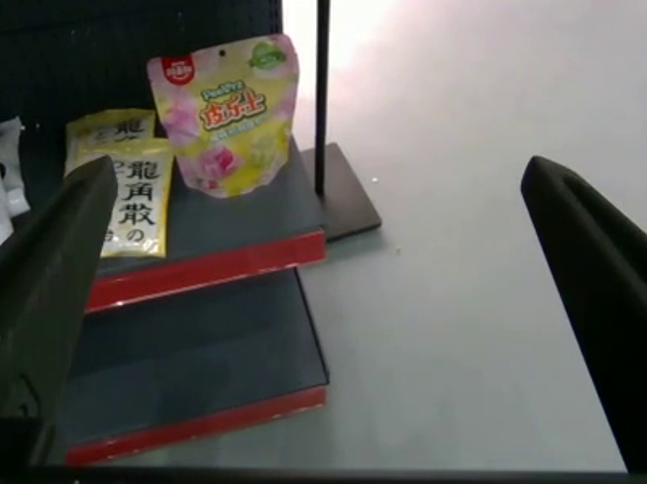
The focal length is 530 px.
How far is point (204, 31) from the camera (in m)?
0.78
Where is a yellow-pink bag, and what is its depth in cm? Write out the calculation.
Location: (223, 113)
Edge pixels: (167, 133), (293, 106)
Size in pixels = √((293 - 167)² + (133 - 106)²) = 129 px
Real size ≈ 15.9 cm
Depth = focal length × real size / size in pixels = 530 × 15.9 / 129 = 65.3 cm
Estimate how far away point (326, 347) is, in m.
1.09
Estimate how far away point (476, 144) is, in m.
1.46
